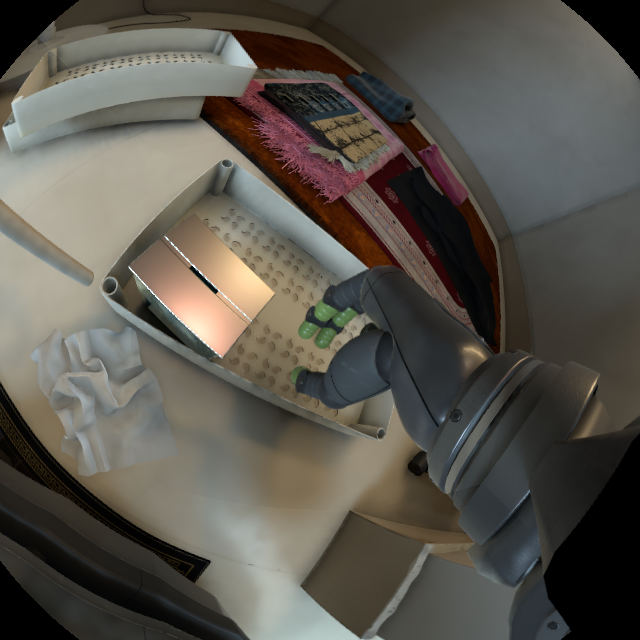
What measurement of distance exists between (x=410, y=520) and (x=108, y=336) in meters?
0.604

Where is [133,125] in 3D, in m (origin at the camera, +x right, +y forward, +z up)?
(-0.297, 0.210, 0.310)

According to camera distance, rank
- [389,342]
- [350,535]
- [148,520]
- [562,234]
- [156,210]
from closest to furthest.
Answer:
[389,342] < [148,520] < [156,210] < [350,535] < [562,234]

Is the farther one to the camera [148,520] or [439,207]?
[439,207]

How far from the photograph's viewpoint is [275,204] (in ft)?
0.925

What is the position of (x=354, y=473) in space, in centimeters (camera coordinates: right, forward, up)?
(5.3, 31.4, -23.4)

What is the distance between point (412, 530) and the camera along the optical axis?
11.16 inches

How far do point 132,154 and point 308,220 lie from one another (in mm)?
286

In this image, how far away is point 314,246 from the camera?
1.078 ft

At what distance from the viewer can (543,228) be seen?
1136 millimetres

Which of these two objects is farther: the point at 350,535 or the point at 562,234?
the point at 562,234

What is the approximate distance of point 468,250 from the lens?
77.6 centimetres

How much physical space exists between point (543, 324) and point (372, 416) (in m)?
1.144

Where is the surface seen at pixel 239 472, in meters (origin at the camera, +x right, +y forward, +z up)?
(-0.092, 0.228, -0.175)

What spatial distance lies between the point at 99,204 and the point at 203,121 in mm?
237

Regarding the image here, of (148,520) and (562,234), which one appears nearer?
(148,520)

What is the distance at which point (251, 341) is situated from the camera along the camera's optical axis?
0.894 feet

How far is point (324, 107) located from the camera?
420mm

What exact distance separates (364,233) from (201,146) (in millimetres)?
328

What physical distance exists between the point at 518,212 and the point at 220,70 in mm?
1984

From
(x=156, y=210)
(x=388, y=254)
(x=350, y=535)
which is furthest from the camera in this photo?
(x=388, y=254)

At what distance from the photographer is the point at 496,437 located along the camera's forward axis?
4.4 cm

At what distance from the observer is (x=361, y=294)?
0.431ft
